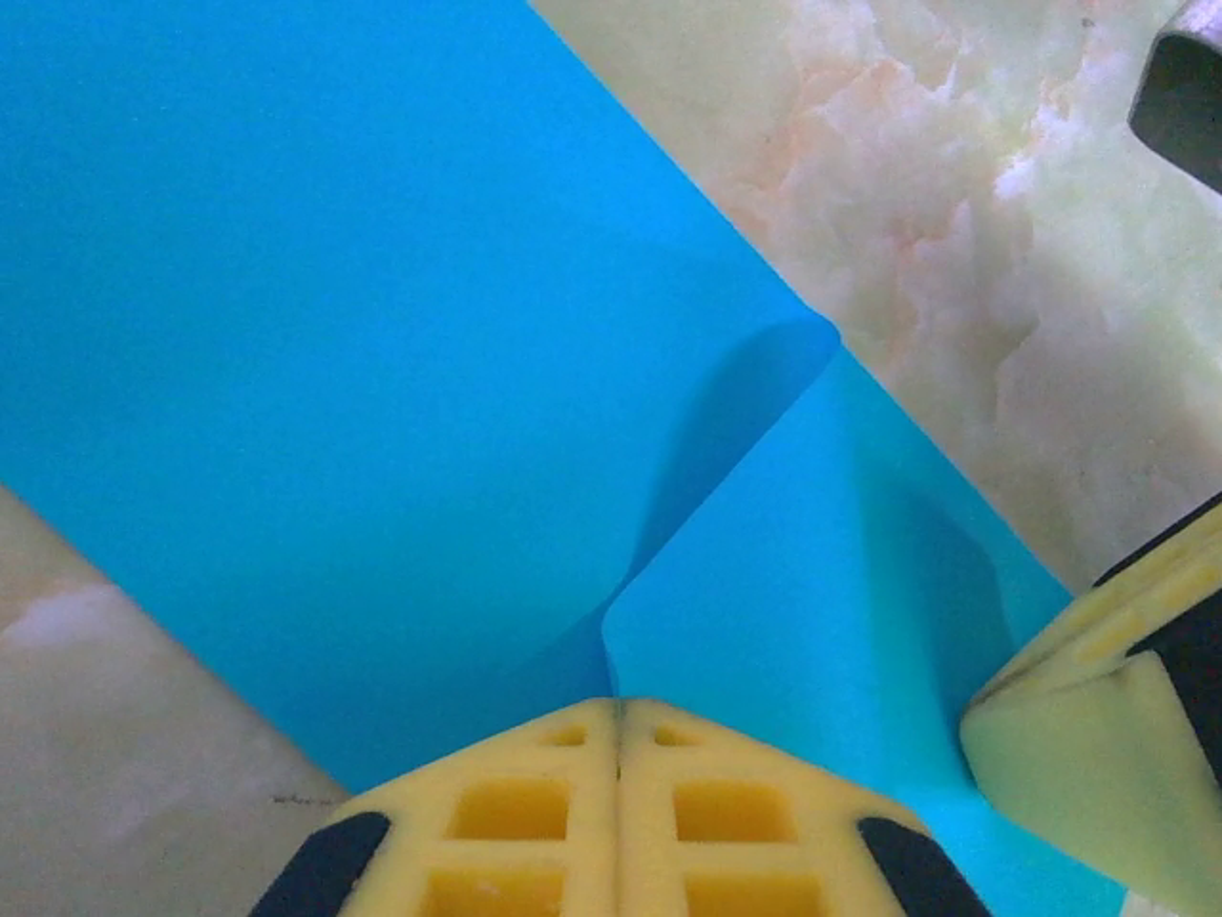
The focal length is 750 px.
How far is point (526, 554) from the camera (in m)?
0.101
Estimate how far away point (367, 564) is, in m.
0.094
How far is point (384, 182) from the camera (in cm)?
10.6
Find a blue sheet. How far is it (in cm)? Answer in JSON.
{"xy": [388, 362], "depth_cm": 10.0}
